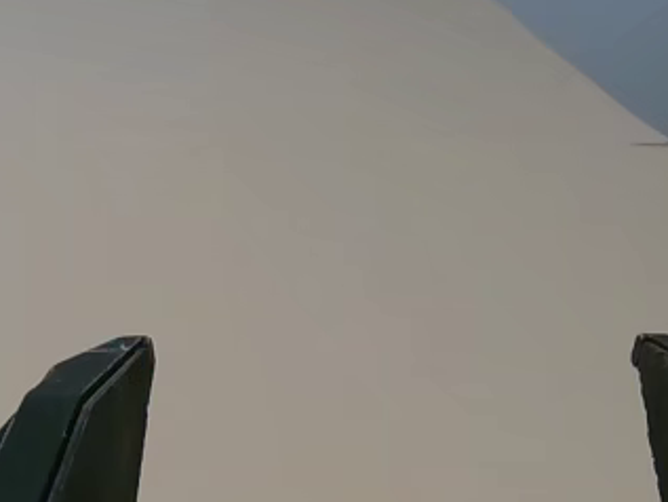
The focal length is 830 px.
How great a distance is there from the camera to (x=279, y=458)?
219 millimetres

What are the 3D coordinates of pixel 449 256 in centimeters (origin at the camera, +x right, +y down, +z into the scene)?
(4.5, 0.2, 32.4)

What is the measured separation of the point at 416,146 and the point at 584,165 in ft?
0.277

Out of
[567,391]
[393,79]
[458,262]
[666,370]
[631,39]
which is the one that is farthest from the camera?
[631,39]

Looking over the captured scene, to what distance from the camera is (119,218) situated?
32.7 cm

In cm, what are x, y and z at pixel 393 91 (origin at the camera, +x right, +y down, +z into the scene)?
(3.4, -9.1, 48.7)

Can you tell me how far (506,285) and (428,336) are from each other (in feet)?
0.160

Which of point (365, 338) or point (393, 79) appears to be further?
point (393, 79)

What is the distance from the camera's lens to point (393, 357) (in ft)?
0.863

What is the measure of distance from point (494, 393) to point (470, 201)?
0.439ft

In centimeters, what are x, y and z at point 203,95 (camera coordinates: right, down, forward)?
(-7.0, -8.2, 45.2)

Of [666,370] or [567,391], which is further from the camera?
[567,391]

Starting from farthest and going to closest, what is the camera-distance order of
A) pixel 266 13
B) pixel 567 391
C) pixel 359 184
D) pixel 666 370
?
1. pixel 266 13
2. pixel 359 184
3. pixel 567 391
4. pixel 666 370

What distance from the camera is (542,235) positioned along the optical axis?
34.8 centimetres

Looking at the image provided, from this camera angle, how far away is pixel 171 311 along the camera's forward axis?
0.274 meters

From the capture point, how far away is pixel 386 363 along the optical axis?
260 millimetres

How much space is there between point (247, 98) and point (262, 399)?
250 millimetres

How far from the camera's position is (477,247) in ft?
1.093

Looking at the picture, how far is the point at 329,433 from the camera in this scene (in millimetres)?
230

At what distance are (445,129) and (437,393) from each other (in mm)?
220

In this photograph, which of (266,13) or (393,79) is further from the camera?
(266,13)

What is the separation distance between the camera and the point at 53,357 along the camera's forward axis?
0.811 feet

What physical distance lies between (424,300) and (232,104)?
19.6 centimetres
